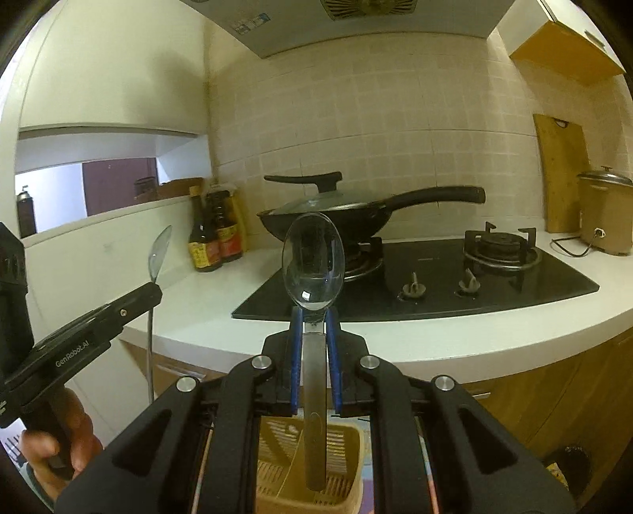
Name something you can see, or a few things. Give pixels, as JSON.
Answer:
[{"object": "cutting board", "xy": [561, 178]}]

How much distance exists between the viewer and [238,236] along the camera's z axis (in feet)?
2.709

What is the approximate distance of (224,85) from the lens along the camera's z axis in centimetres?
76.4

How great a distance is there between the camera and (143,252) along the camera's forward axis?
55.5 centimetres

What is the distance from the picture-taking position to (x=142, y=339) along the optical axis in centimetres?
39.2

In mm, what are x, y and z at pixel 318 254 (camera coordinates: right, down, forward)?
(2, -2, 138)

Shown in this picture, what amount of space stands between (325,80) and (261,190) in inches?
18.55

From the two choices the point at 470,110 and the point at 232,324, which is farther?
the point at 470,110

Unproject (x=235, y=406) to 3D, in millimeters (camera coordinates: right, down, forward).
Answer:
(-23, 43, 57)

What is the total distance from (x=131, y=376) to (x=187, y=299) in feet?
0.956

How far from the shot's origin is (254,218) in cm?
90.6

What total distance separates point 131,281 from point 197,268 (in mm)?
246

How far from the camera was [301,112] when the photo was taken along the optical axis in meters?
0.742

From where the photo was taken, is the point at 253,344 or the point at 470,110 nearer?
the point at 253,344

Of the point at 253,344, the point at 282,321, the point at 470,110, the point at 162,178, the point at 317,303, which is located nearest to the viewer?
the point at 317,303

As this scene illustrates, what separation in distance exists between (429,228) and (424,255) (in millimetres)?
236

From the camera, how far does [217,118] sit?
816 millimetres

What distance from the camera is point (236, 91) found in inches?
30.04
